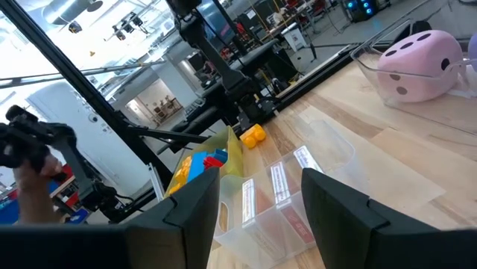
Does the TCP fall short of the pink die at (421, 55) after 16 cm along its heading?
yep

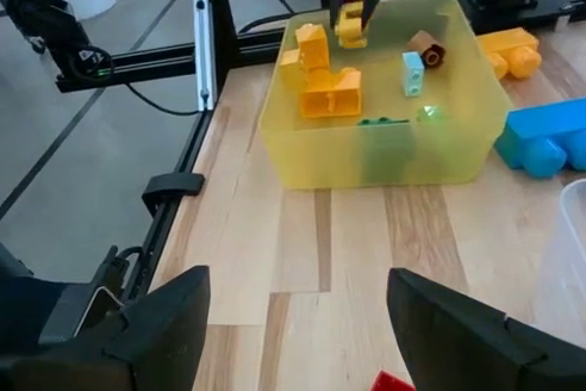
Does the TCP fall short of the blue brick at (581, 131) after 9.6 cm along its heading?
yep

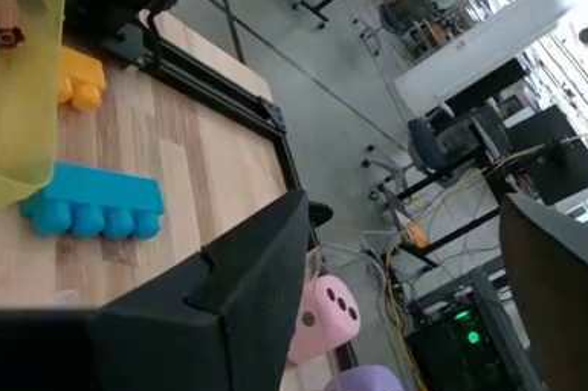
Does the TCP fall short of the blue brick at (95, 202) after 20 cm along its heading?
yep

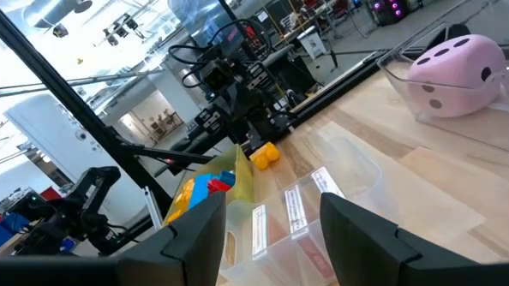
Does the TCP fall short of the pink die at (462, 64) after 11 cm along its heading?
yep

